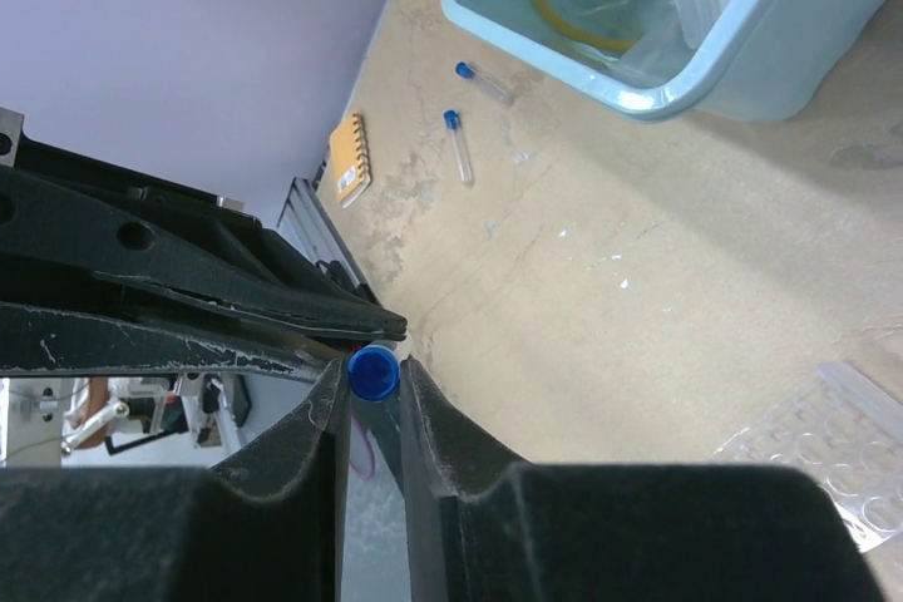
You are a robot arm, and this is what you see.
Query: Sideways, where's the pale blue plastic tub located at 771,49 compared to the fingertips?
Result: 18.2 cm right
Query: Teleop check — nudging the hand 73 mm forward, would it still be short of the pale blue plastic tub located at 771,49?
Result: Yes
